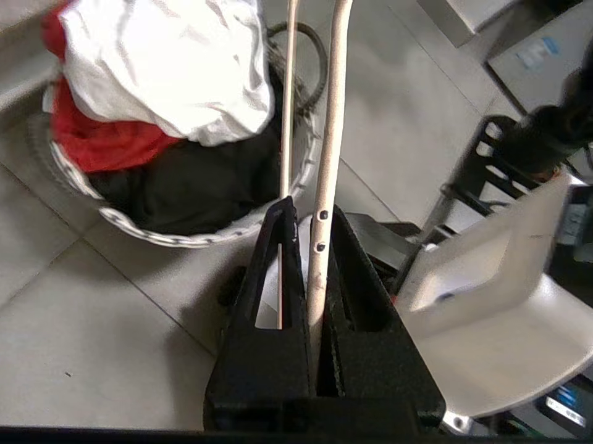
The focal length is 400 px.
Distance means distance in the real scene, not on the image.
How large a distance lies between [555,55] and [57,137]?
4.865 ft

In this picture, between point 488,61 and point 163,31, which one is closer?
point 163,31

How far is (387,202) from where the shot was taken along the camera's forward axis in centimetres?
113.6

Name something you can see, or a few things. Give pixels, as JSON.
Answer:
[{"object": "hanger", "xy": [332, 124]}]

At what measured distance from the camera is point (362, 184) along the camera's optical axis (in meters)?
1.11

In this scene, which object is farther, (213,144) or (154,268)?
(154,268)

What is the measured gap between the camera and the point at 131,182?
50.3 centimetres

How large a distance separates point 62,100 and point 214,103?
6.98 inches

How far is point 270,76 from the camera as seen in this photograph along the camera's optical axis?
2.015 feet

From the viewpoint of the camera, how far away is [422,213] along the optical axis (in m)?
1.20

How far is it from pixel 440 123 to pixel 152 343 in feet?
3.57

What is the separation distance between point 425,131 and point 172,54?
1.02m

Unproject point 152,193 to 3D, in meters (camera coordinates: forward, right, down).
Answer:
(0.487, -0.180, -0.036)

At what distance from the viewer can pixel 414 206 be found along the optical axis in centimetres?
118.2

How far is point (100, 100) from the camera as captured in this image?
41.8 cm

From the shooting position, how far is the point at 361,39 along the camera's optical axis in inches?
49.09

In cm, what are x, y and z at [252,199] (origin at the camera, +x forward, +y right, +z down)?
(60.6, -6.8, -3.4)

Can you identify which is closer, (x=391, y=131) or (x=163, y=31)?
(x=163, y=31)
